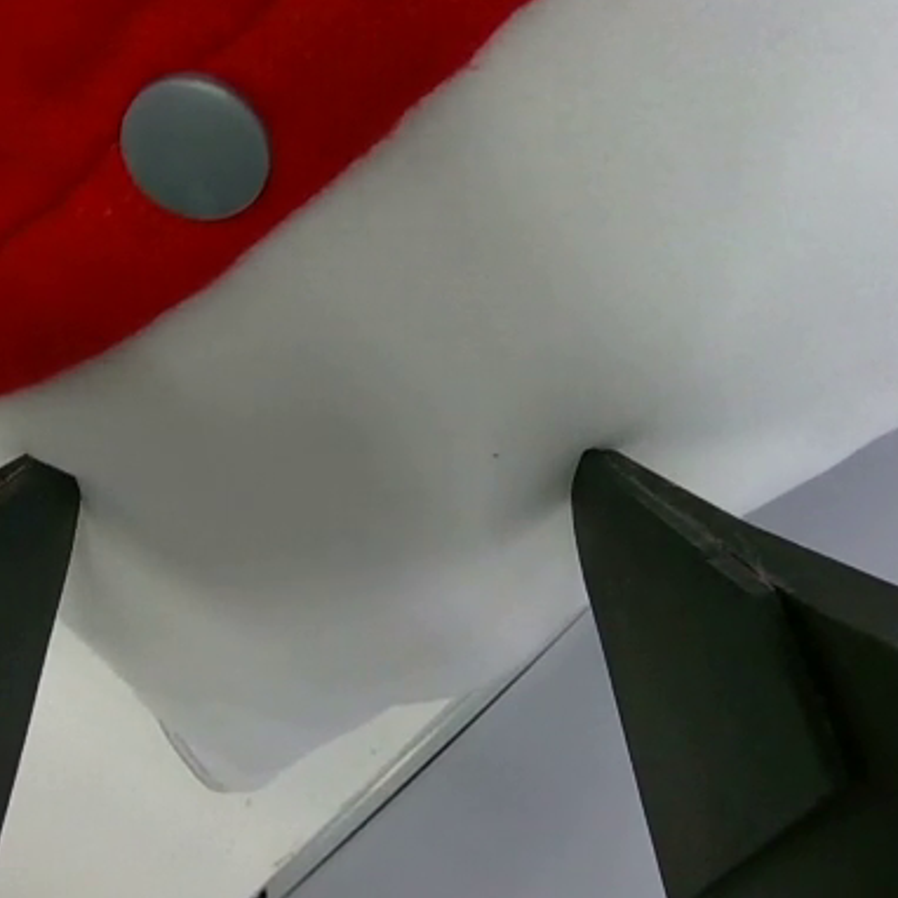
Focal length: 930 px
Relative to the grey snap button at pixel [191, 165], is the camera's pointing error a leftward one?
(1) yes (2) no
2
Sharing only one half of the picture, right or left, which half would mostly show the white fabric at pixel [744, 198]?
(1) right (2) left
1
